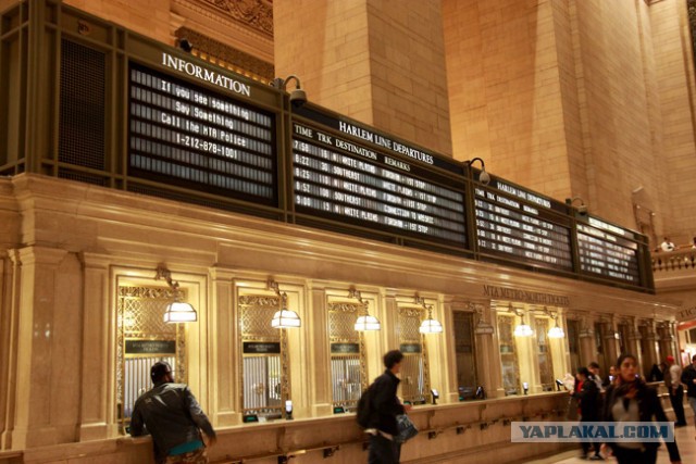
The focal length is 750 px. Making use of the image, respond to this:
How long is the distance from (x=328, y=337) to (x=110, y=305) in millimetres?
2967

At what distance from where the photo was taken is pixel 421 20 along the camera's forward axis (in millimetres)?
13492

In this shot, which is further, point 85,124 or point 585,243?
point 585,243

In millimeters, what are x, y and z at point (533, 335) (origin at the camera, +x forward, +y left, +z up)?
(13109, -3255, -1814)

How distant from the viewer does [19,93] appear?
6266mm

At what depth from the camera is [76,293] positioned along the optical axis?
6105 mm

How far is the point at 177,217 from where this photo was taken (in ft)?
22.6

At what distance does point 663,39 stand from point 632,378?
28.6 m

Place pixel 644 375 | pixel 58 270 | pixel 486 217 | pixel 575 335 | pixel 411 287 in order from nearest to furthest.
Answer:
pixel 58 270
pixel 411 287
pixel 486 217
pixel 575 335
pixel 644 375

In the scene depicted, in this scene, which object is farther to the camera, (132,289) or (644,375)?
(644,375)

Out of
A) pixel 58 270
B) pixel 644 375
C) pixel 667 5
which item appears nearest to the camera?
pixel 58 270

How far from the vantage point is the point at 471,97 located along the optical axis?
21469mm

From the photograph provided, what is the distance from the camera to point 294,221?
844 cm

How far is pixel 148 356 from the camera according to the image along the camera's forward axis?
6812 mm

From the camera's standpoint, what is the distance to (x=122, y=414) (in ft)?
21.2

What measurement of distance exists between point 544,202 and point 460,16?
952 cm

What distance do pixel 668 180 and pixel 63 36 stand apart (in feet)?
87.4

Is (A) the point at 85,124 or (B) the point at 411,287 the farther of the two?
(B) the point at 411,287

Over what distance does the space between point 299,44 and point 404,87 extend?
78.9 inches

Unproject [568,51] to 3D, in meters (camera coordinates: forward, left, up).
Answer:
(20.86, -6.15, 5.04)

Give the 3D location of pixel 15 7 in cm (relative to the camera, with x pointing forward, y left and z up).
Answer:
(648, 288, 195)

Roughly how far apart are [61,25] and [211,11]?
1321 cm

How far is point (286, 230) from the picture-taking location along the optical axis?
316 inches
